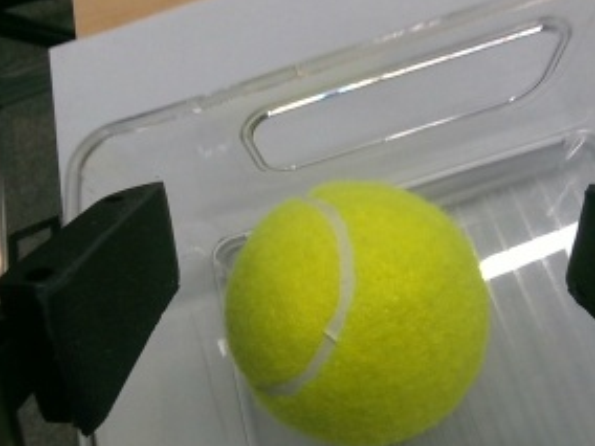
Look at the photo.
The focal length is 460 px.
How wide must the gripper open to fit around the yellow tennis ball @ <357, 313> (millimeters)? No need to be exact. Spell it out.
fifty-seven millimetres
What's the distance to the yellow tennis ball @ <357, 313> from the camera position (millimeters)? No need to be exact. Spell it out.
eighty-eight millimetres
